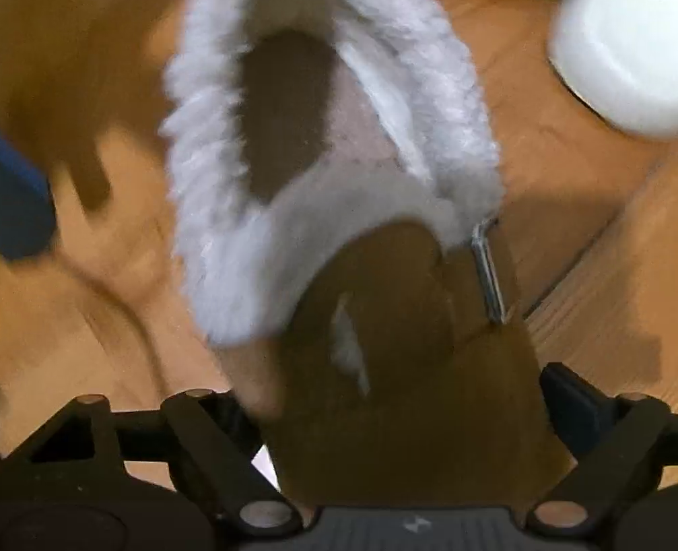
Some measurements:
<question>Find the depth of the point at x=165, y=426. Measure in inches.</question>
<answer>about 3.4 inches</answer>
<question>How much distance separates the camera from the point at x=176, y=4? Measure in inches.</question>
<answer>about 9.2 inches</answer>
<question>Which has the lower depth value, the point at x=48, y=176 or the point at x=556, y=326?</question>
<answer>the point at x=556, y=326</answer>
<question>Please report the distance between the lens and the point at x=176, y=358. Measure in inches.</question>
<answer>about 7.9 inches</answer>
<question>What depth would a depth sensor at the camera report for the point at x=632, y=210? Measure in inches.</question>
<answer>about 7.3 inches</answer>
